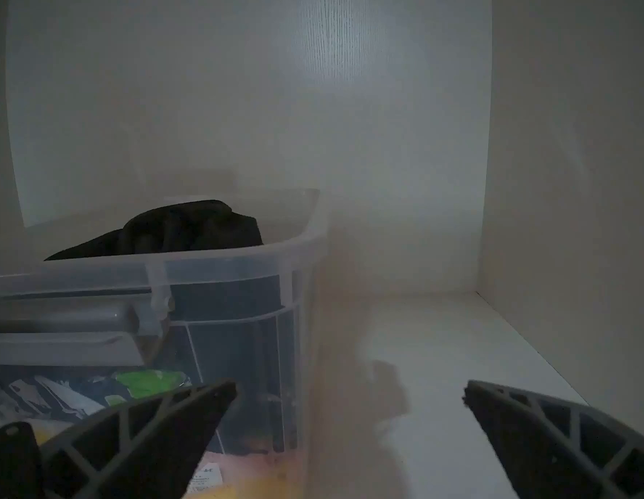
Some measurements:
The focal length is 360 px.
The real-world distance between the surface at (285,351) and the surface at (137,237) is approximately 17.0 cm.
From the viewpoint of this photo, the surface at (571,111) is 39.4 cm away.
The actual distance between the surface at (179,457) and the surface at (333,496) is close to 26.0 cm.
